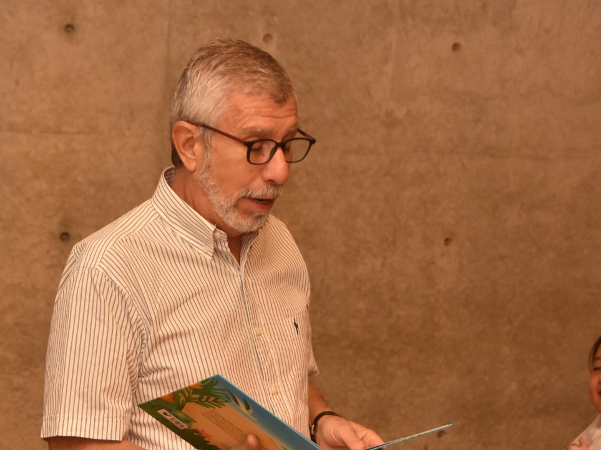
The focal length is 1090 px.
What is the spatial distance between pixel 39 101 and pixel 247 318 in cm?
196

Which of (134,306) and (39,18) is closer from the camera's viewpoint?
(134,306)

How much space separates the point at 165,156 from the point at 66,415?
7.10 feet

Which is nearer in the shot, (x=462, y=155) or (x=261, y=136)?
(x=261, y=136)

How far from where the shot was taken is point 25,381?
3.71 m

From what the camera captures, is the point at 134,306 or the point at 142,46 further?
the point at 142,46

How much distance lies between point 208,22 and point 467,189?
1.14 m

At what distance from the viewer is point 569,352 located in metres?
4.23

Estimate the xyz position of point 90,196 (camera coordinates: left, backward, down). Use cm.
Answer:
(72, -372, -10)

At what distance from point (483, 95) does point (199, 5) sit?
110 centimetres

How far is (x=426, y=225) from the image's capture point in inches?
160

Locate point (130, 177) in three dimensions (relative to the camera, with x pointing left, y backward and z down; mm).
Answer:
(588, -3753, -162)

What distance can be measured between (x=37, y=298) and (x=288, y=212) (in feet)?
3.06

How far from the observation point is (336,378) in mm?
3999

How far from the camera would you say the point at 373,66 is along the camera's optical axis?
3.97 meters

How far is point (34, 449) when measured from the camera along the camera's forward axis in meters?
3.72

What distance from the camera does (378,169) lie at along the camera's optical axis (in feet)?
13.1

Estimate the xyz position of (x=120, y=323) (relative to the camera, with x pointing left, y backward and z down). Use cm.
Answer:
(29, -175, 16)

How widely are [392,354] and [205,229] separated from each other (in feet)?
7.46

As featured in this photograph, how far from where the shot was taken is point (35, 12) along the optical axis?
3.63 meters

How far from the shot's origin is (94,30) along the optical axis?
3.69 m
